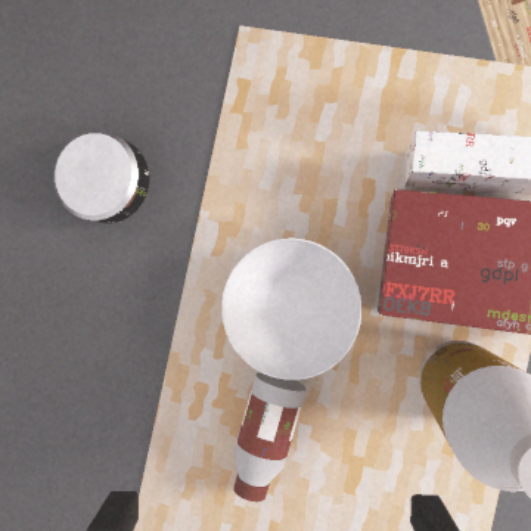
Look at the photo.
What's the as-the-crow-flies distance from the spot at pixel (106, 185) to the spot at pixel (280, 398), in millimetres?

250 mm

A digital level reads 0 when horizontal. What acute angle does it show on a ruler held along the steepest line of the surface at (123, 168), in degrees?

1°

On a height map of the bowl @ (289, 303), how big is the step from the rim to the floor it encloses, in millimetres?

38 mm

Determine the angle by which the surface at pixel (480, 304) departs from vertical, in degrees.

90°

